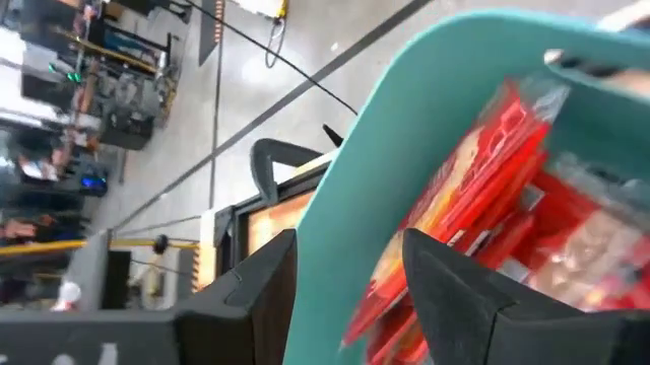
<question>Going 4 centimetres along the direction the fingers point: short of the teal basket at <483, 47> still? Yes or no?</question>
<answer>Yes</answer>
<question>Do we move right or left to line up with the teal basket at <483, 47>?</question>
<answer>Right</answer>
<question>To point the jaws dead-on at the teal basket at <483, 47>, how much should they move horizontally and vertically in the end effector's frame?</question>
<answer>Right: 7.4 centimetres and up: 6.3 centimetres</answer>
